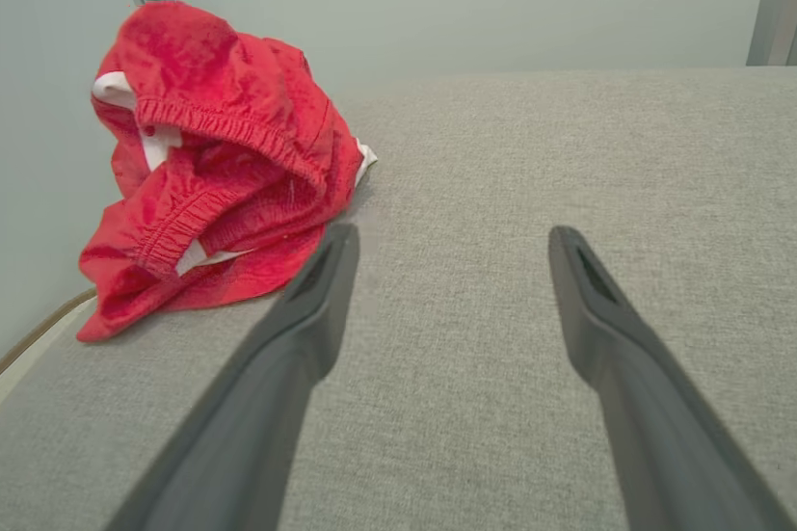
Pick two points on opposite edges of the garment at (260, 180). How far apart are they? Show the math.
Actual size ~ 16.2 cm
Endpoints: (113, 169), (352, 188)
Apparent size = sqrt((352 - 113)**2 + (188 - 169)**2) = 240 px
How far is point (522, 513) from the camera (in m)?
0.173
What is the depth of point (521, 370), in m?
0.210
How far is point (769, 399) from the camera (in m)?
0.183
